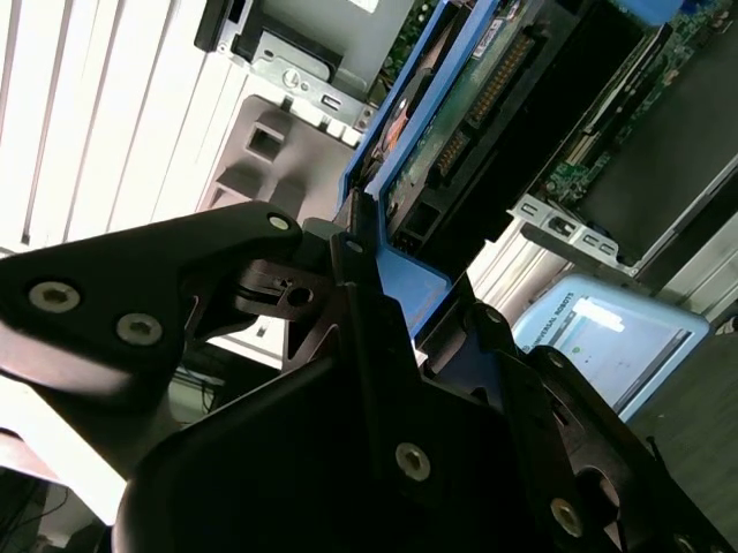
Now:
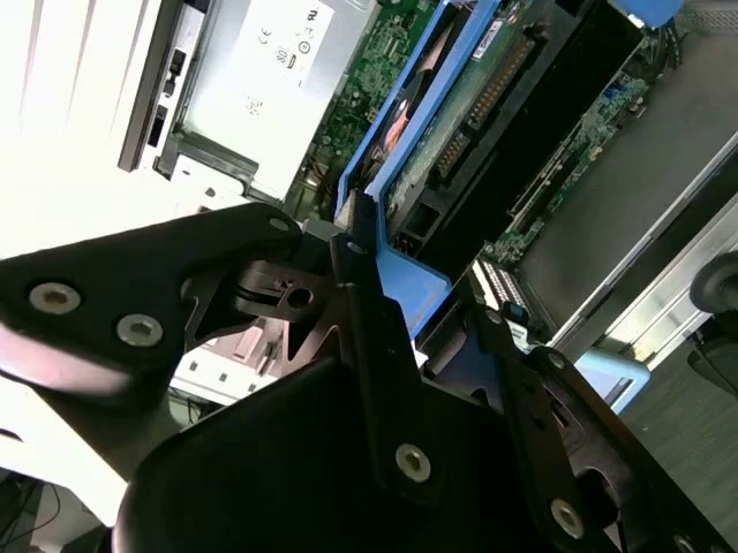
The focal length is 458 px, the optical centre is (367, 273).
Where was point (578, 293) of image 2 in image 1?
[669, 209]
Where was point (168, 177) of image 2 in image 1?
[249, 58]
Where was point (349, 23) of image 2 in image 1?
out of view
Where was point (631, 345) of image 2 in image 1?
[688, 296]
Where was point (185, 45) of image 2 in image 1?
out of view
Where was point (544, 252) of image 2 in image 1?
[613, 185]
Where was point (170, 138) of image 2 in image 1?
[253, 12]
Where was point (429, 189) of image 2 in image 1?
moved
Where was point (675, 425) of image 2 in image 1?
[691, 413]
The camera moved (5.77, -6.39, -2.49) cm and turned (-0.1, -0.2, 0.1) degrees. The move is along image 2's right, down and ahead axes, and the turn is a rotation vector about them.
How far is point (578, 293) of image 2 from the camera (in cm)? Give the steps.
Same point in image 1: (669, 209)
Lens distortion: small
With the camera's turn undone = (669, 209) rotated by (0.1, 0.2, -0.1) degrees = (671, 208)
Disparity in x = 671 − 578 = 93 px
Pixels from centre = 671 − 367 = 304 px
Depth = (focal length × move right − pixels from centre × move ahead) / disparity = (458 × 5.77 − 304 × (-2.49)) / 93 = (2642.66 − (-756.96)) / 93 = 3399.62 / 93 = 36.6 cm
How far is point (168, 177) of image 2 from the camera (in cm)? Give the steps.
Same point in image 1: (249, 58)
Lens distortion: small
With the camera's turn undone = (249, 58) rotated by (0.1, 0.2, -0.1) degrees = (250, 57)
Disparity in y = 57 − 177 = -120 px
Pixels from centre = 57 − 273 = -216 px
Depth = (focal length × move down − pixels from centre × move ahead) / disparity = (458 × (-6.39) − (-216) × (-2.49)) / (-120) = (-2926.62 − 537.84) / (-120) = -3464.46 / (-120) = 28.9 cm
